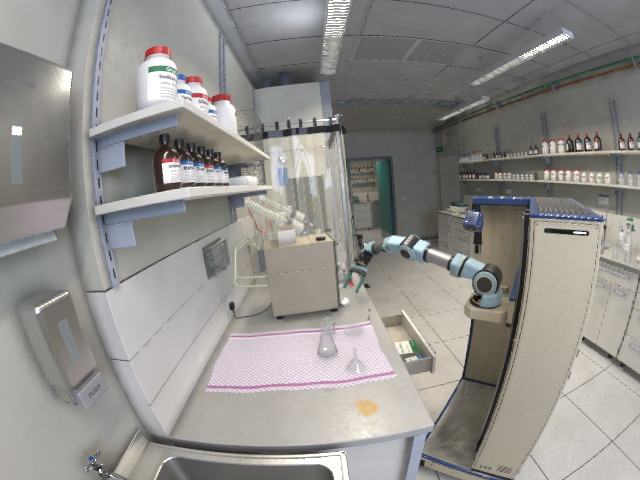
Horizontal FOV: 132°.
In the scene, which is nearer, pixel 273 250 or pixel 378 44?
pixel 273 250

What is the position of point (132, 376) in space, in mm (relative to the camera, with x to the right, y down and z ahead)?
(-508, 370, 572)

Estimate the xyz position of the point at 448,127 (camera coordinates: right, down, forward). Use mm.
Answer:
(2882, -2523, 5447)

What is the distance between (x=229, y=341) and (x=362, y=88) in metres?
3.709

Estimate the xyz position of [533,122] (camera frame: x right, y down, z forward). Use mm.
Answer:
(3008, -1656, 2871)

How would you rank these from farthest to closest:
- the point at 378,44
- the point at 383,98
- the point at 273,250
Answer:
the point at 383,98 → the point at 378,44 → the point at 273,250

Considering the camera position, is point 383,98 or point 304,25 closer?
point 304,25

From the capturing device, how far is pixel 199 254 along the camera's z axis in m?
1.146

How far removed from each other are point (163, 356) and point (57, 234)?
1.616ft

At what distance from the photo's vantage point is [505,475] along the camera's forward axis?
790mm

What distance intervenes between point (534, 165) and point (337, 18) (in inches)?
134.34

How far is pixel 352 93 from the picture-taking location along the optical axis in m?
3.794

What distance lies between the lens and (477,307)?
0.997 metres

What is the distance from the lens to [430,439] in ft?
4.014

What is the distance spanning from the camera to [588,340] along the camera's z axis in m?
1.730

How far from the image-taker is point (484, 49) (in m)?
2.072

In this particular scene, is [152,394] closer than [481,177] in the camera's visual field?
Yes

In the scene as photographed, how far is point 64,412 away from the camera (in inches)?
13.53

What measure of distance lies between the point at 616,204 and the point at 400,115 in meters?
4.278

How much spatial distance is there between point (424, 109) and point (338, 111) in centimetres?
169.6

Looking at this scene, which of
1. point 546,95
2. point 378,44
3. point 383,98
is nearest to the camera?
point 378,44

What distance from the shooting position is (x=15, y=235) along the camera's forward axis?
264mm

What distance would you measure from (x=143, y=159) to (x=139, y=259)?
315 millimetres
